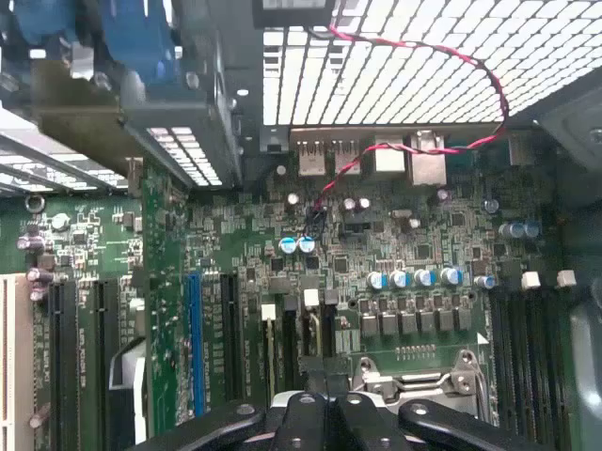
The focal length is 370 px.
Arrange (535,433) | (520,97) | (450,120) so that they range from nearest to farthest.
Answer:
(520,97)
(450,120)
(535,433)

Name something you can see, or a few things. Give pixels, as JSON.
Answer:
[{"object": "twisted red-and-black wire", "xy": [403, 44]}]

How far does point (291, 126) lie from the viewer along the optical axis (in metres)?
0.166

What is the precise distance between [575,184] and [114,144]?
22.0 centimetres

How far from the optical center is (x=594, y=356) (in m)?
0.200

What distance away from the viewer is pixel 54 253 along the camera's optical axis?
0.606 feet

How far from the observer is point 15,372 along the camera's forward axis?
0.168m

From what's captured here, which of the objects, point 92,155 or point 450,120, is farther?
point 450,120

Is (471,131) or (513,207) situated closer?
(471,131)

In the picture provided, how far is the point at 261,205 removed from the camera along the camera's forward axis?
19.7 centimetres

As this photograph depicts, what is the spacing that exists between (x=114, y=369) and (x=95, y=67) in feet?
0.300

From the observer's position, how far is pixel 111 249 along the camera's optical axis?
0.617 ft

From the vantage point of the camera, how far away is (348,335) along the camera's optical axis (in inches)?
7.71

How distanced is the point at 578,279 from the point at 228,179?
196 millimetres

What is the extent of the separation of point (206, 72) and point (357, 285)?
0.139 m

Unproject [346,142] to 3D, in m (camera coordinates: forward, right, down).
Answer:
(0.185, 0.023, -0.044)

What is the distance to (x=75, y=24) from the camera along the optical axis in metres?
0.077

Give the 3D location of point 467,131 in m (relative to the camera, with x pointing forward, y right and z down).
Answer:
(0.181, 0.082, -0.049)
